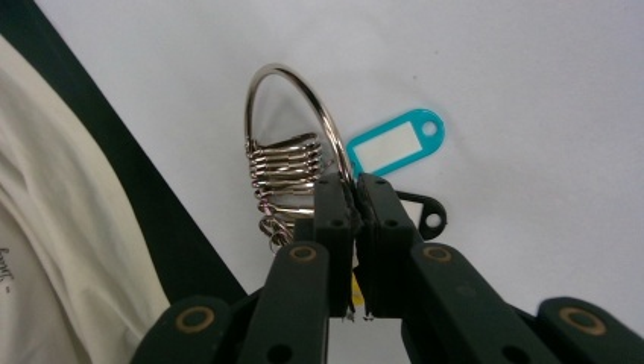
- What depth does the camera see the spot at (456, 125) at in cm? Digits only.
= 14.8
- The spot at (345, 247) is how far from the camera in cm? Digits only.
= 8.0
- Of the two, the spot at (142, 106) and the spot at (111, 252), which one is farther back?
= spot at (111, 252)
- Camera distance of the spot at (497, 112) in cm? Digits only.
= 14.4
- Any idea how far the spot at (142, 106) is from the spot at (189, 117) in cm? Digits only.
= 3.0
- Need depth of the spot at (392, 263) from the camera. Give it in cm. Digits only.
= 8.0
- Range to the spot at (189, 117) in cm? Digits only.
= 18.0
